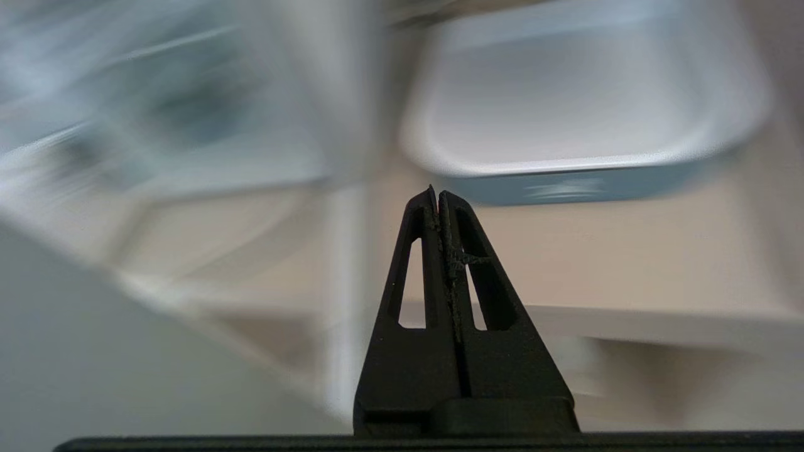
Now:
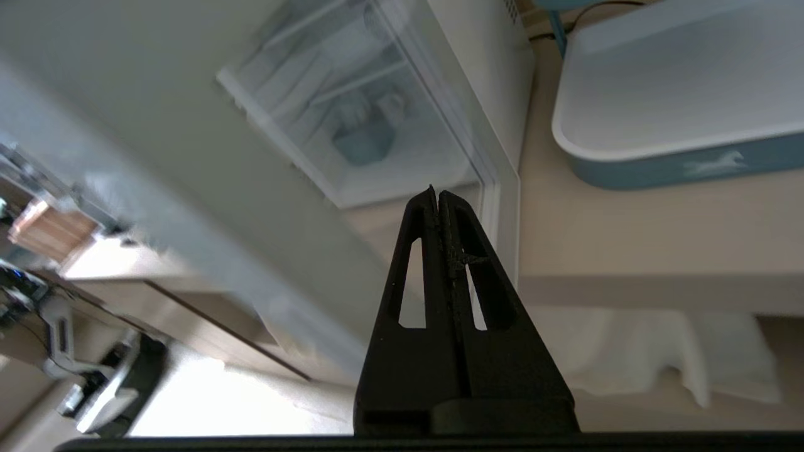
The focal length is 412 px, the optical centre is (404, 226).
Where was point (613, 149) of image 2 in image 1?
[480, 161]
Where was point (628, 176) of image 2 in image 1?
[493, 192]
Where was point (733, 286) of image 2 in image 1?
[585, 315]
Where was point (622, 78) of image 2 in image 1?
[492, 82]
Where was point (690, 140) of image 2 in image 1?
[554, 161]
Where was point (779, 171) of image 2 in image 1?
[628, 198]
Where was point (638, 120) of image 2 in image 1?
[506, 129]
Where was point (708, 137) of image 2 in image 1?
[571, 160]
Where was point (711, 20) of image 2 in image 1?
[575, 35]
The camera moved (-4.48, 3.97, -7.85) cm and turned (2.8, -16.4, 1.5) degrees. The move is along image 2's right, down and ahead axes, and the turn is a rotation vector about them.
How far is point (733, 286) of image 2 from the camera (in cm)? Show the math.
In image 1: (585, 315)
Lens distortion: small
With the camera's turn undone = (585, 315) rotated by (-2.8, 16.4, -1.5) degrees = (758, 349)
Disparity in y = 349 - 286 = 63 px
Pixels from centre = 349 - 226 = 123 px
Depth = (focal length · move down - pixels from centre · move ahead) / disparity = (412 · 3.97 - 123 · (-7.85)) / 63 = (1635.64 - (-965.55)) / 63 = 2601.19 / 63 = 41.3 cm
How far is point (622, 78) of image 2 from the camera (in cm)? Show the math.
In image 1: (492, 82)
Lens distortion: small
With the camera's turn undone = (492, 82) rotated by (-2.8, 16.4, -1.5) degrees = (620, 86)
Disparity in y = 86 - 78 = 8 px, too small to triangulate
Depth ≈ 63.1 cm
